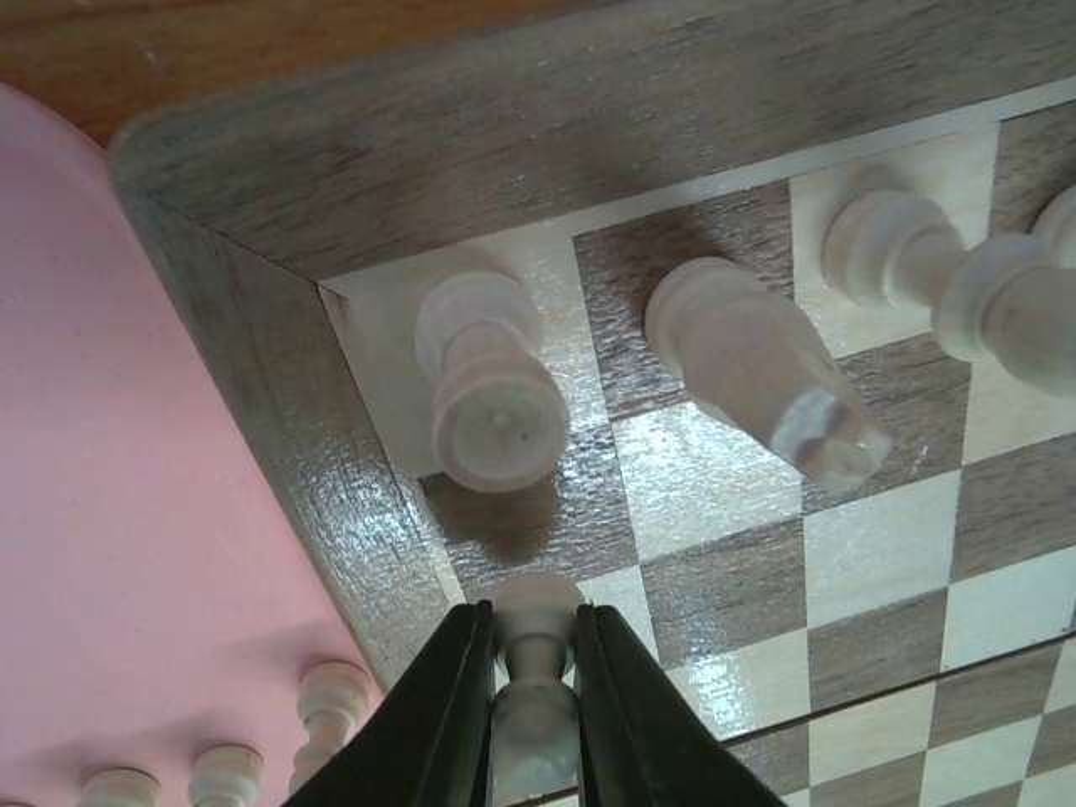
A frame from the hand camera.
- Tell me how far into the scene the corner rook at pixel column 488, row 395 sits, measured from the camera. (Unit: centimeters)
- About 6.2 cm.
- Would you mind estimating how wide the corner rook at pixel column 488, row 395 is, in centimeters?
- Looks like 1.1 cm.
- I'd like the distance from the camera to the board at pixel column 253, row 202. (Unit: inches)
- The board at pixel column 253, row 202 sits about 3.1 in away.
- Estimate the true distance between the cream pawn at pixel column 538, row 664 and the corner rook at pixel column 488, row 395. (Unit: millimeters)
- Estimated: 41 mm.
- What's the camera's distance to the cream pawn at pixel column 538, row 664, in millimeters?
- I'd estimate 85 mm.
